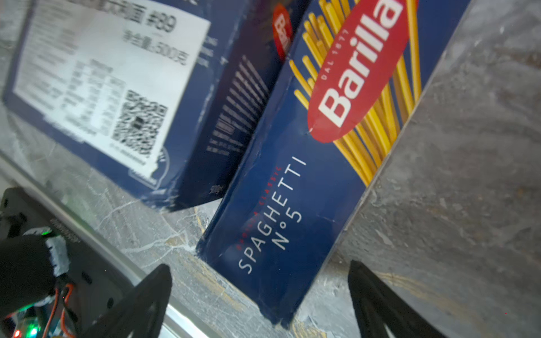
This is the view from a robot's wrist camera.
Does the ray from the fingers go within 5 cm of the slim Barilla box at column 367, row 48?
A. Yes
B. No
B.
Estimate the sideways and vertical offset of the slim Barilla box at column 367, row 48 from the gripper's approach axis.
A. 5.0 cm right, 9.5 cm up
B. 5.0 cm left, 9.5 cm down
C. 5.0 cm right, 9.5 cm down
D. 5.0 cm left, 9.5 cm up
A.
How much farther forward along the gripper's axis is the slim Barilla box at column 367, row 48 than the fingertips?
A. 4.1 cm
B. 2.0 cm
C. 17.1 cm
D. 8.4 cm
A.
